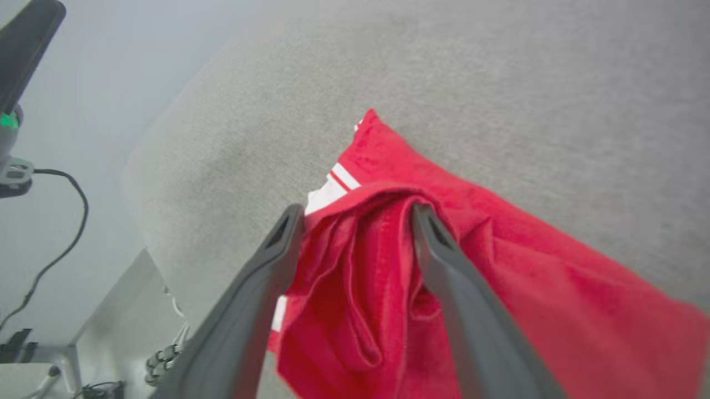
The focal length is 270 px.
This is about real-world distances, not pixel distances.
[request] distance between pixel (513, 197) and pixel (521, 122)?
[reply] 2.3 inches.
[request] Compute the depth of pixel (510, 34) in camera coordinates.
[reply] 9.2 inches.
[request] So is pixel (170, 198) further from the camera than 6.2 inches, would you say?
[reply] Yes.
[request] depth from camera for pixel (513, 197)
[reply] 6.6 inches.
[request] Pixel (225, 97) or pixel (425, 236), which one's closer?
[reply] Pixel (425, 236).
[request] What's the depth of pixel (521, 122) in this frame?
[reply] 7.4 inches.
